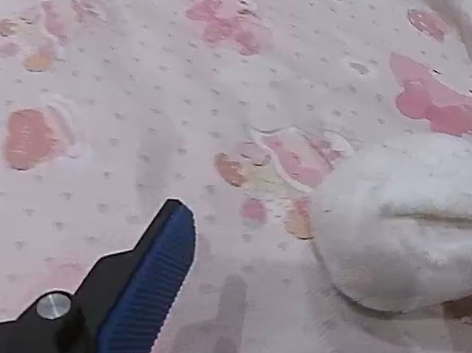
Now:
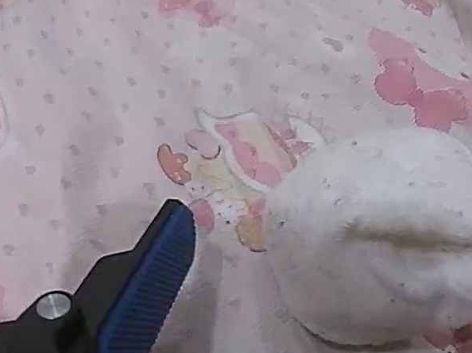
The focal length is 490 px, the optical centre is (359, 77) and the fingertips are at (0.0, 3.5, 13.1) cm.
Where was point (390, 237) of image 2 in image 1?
[416, 216]
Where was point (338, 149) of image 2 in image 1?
[371, 150]
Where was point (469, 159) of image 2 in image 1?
out of view
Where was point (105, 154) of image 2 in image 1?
[171, 162]
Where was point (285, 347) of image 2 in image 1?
[329, 316]
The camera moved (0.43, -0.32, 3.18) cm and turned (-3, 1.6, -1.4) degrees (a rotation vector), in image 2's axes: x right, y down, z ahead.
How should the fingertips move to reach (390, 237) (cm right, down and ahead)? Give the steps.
Match in image 1: (416, 216)
Lens distortion: small
With the camera's turn undone = (416, 216) rotated by (3, -1.6, 1.4) degrees = (398, 189)
Disparity in y = 189 − 237 = -48 px
Pixels from centre = 189 − 77 = 112 px
Depth = (focal length × move down − pixels from centre × move ahead) ÷ disparity = (490 × (-0.32) − 112 × 3.18) ÷ (-48) = (-156.8 − 356.16) ÷ (-48) = -512.96 ÷ (-48) = 10.7 cm
Right of the camera = (x − centre x) × depth ÷ focal length = (390 − 359) × 10.7 ÷ 490 = 0.7 cm
Down from the camera = (y − centre y) × depth ÷ focal length = (237 − 77) × 10.7 ÷ 490 = 3.5 cm
Offset = (right, down, depth) − fingertips = (0.7, 3.5, 10.7) − (0.0, 3.5, 13.1) = (0.7, 0.0, -2.4) cm
Between the fingers? yes
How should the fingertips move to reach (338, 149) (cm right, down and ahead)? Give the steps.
Match in image 1: (371, 150)
Lens distortion: small
With the camera's turn undone = (371, 150) rotated by (3, -1.6, 1.4) degrees = (356, 124)
Disparity in y = 124 − 149 = -25 px
Pixels from centre = 124 − 77 = 47 px
Depth = (focal length × move down − pixels from centre × move ahead) ÷ disparity = (490 × (-0.32) − 47 × 3.18) ÷ (-25) = (-156.8 − 149.46) ÷ (-25) = -306.26 ÷ (-25) = 12.3 cm
Right of the camera = (x − centre x) × depth ÷ focal length = (338 − 359) × 12.3 ÷ 490 = -0.5 cm
Down from the camera = (y − centre y) × depth ÷ focal length = (149 − 77) × 12.3 ÷ 490 = 1.8 cm
Offset = (right, down, depth) − fingertips = (-0.5, 1.8, 12.3) − (0.0, 3.5, 13.1) = (-0.5, -1.7, -0.8) cm
Between the fingers? no
